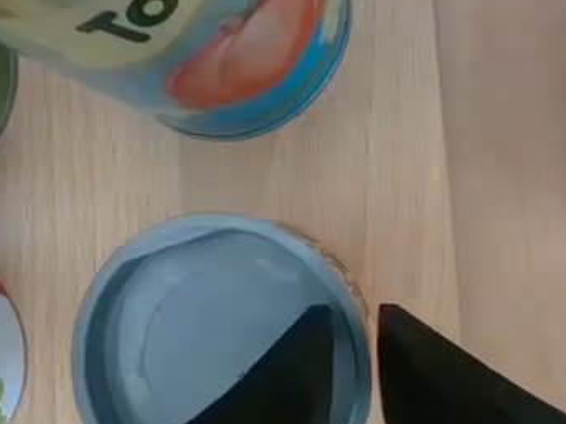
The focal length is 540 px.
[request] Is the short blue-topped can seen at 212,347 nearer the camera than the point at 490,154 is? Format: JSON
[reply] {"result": true}
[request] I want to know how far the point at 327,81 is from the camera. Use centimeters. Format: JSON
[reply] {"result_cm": 13.8}
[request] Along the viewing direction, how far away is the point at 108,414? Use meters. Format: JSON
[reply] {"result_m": 0.127}
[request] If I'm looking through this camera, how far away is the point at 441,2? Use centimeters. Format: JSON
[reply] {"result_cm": 17.7}
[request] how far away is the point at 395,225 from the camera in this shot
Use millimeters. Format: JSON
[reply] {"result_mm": 132}
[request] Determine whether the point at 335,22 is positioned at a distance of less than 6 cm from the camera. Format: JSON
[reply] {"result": false}
